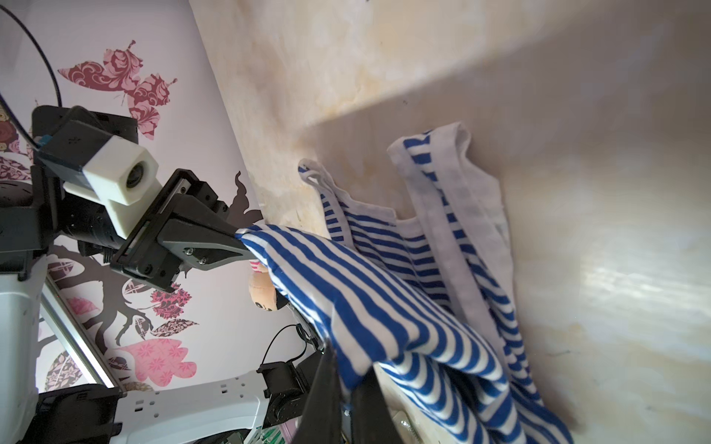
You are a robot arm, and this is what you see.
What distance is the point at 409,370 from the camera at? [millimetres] 96
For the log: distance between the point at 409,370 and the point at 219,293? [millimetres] 713
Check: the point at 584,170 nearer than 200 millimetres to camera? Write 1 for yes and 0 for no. 1
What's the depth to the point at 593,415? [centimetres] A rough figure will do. 12
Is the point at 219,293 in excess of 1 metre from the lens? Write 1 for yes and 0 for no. 0
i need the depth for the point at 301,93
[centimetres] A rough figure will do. 25
